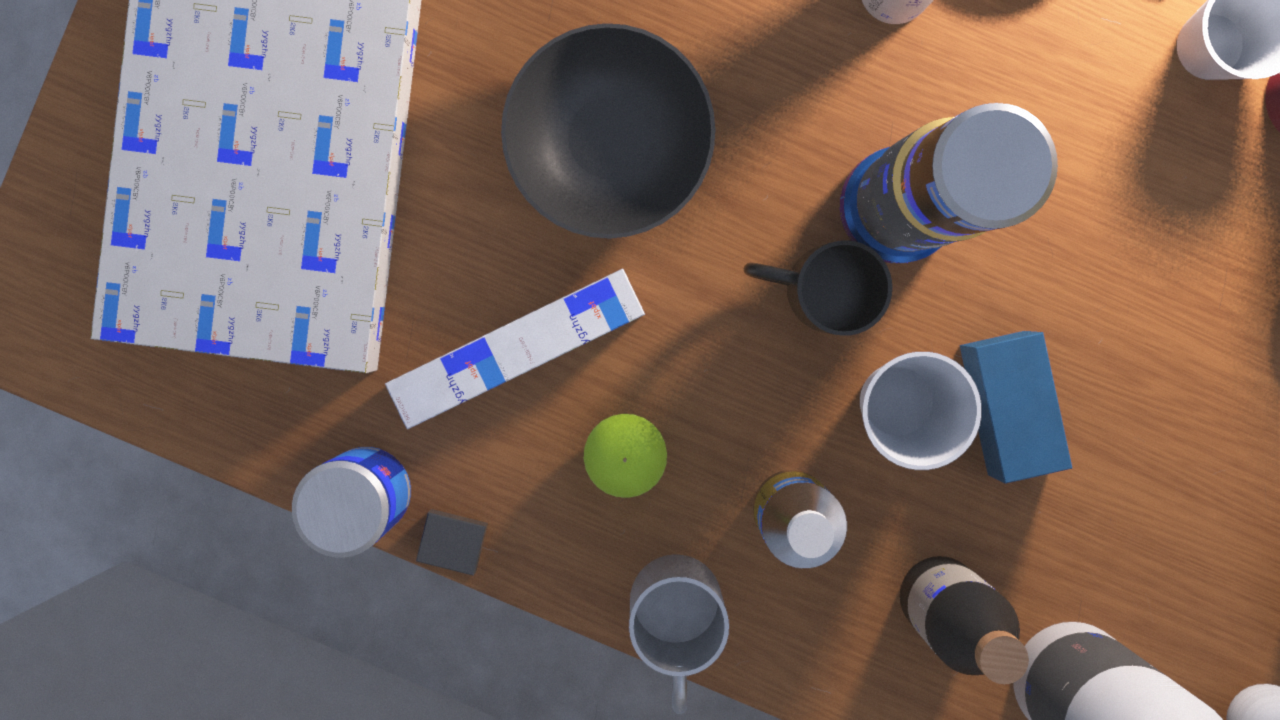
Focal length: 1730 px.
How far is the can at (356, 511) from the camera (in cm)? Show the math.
Real span ≈ 6.4 cm
Edges: (330, 460), (373, 544)
Apparent span = √((373 − 330)² + (544 − 460)²) = 94 px
Distance = focal length × real span ÷ apparent span = 1730 × 6.4 ÷ 94 = 117.8 cm
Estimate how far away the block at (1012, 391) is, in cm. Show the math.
Real span ≈ 10.3 cm
Edges: (1000, 336), (1031, 477)
Apparent span = √((1031 − 1000)² + (477 − 336)²) = 144 px
Distance = focal length × real span ÷ apparent span = 1730 × 10.3 ÷ 144 = 123.7 cm
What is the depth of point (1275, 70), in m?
1.190
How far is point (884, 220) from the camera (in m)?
1.116
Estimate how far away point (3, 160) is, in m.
2.218
